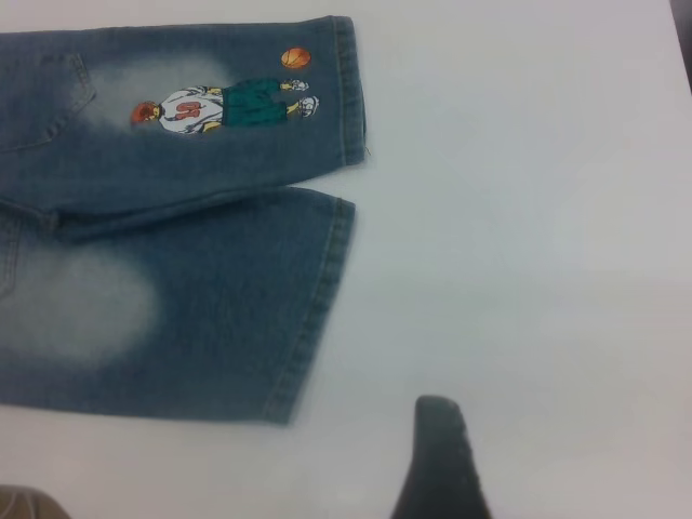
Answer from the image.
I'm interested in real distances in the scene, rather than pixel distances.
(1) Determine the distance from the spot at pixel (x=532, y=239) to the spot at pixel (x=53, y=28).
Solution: 53.5 cm
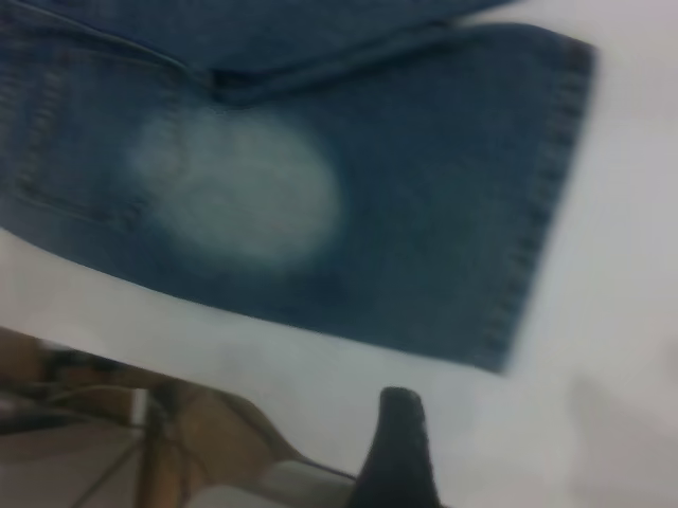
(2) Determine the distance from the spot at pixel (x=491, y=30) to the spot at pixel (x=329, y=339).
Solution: 21.1 cm
